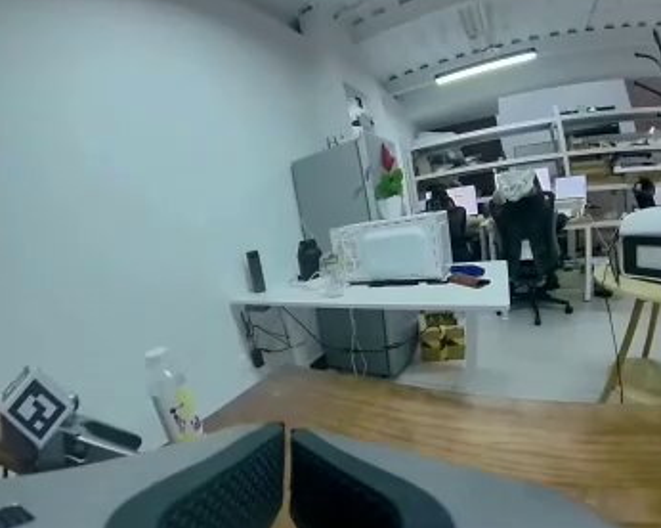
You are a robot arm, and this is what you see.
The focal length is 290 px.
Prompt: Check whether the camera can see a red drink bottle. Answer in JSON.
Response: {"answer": false}

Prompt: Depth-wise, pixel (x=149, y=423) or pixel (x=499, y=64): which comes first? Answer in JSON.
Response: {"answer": "pixel (x=149, y=423)"}

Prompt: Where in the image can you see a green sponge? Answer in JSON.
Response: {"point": null}

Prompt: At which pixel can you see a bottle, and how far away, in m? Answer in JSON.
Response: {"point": [169, 398], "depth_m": 0.36}

